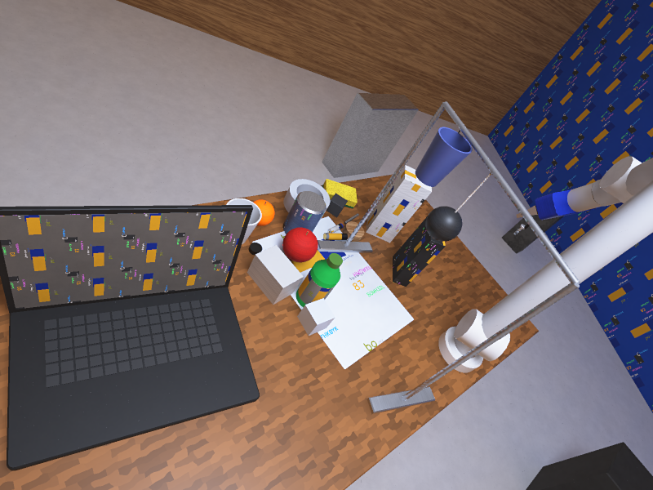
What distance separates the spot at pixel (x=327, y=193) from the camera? 108.1cm
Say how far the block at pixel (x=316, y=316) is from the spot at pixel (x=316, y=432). 21.3cm
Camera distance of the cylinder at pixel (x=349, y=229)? 106.4cm
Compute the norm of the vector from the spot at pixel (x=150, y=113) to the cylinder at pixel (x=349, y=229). 185.2cm
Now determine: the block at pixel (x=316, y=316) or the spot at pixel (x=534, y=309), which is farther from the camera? the block at pixel (x=316, y=316)
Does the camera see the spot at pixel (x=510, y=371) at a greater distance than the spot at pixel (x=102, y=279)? yes
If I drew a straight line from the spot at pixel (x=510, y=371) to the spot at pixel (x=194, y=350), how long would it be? 204.8cm
